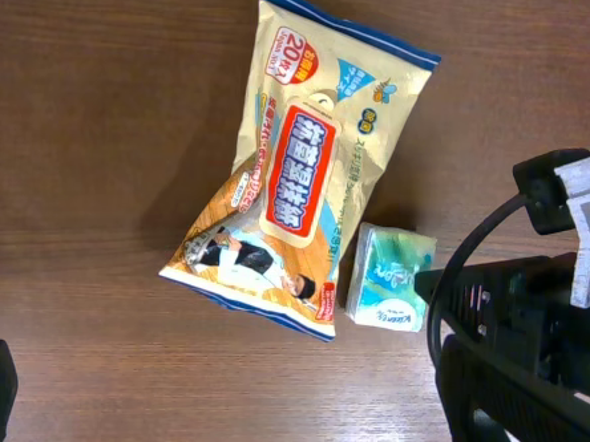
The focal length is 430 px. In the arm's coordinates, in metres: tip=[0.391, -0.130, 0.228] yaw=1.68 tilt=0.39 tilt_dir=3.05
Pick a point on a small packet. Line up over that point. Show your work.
Small packet: pixel (395, 252)
Spot straight below the gripper: (206, 238)
Error right in the picture ≈ 0.139 m
Error up in the picture ≈ -0.014 m
Picture right, in the arm's axes = (cos(yaw), sin(yaw)) = (cos(1.68), sin(1.68)) = (-0.109, 0.994)
Picture up, in the arm's axes = (-sin(yaw), cos(yaw)) = (-0.994, -0.109)
Move = error right × picture right + error up × picture up = 0.139 × (-0.109, 0.994) + (-0.014) × (-0.994, -0.109) = (-0.001, 0.140) m
Target = tip + move = (0.391, -0.130) + (-0.001, 0.140) = (0.390, 0.010) m
Length of the move = √((-0.001)² + 0.140²) = 0.140 m
Lined up already (within 0.02 m)? 0.140 ≥ 0.02, so no
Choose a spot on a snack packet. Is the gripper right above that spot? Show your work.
Snack packet: pixel (339, 76)
Spot straight below the gripper: (206, 238)
Error right in the picture ≈ 0.094 m
Error up in the picture ≈ 0.112 m
Picture right, in the arm's axes = (cos(yaw), sin(yaw)) = (cos(1.68), sin(1.68)) = (-0.109, 0.994)
Picture up, in the arm's axes = (-sin(yaw), cos(yaw)) = (-0.994, -0.109)
Move = error right × picture right + error up × picture up = 0.094 × (-0.109, 0.994) + 0.112 × (-0.994, -0.109) = (-0.122, 0.081) m
Target = tip + move = (0.391, -0.130) + (-0.122, 0.081) = (0.269, -0.049) m
Length of the move = √((-0.122)² + 0.081²) = 0.146 m
Lined up (within 0.02 m)? 0.146 ≥ 0.02, so no
